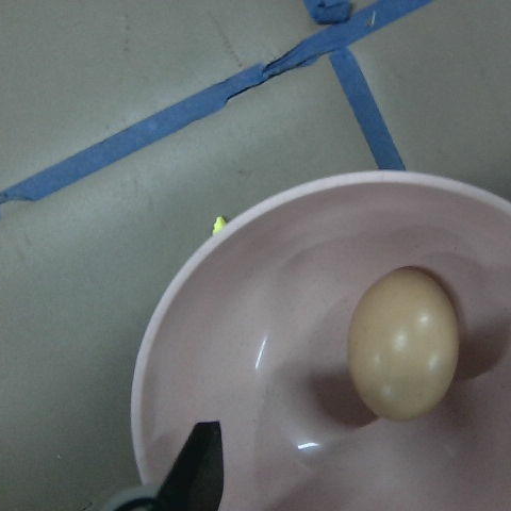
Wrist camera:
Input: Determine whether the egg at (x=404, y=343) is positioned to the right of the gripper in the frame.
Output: Yes
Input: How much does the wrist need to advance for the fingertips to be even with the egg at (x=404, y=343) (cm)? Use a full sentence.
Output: The remaining forward travel before the fingers are even with the egg at (x=404, y=343) is 1.6 cm.
